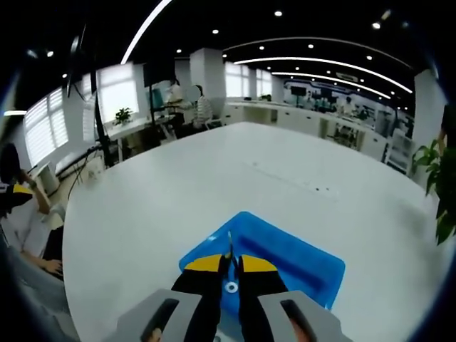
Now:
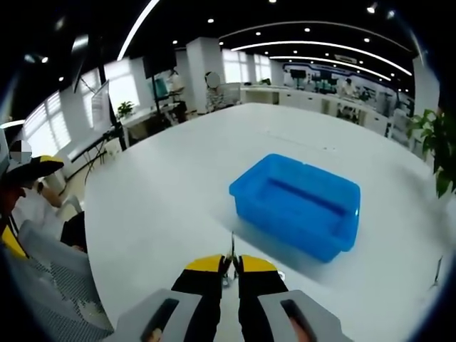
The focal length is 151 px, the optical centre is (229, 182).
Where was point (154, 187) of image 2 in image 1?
[124, 225]
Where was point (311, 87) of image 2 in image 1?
[310, 104]
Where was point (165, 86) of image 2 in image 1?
[162, 97]
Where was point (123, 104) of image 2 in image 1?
[121, 110]
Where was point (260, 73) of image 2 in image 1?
[261, 88]
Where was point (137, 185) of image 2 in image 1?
[109, 219]
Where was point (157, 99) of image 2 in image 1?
[152, 110]
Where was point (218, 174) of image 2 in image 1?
[186, 222]
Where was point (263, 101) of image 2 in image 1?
[260, 119]
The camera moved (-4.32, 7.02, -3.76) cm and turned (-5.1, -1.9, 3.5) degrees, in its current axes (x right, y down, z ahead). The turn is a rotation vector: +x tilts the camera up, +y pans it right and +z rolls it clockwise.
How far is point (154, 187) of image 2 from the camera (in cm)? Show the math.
In image 1: (124, 225)
Lens distortion: too large to triangulate
Depth by eye ~ 30.3 cm
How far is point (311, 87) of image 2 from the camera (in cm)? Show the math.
In image 1: (310, 104)
Lens distortion: too large to triangulate
Depth by eye ~ 392.7 cm
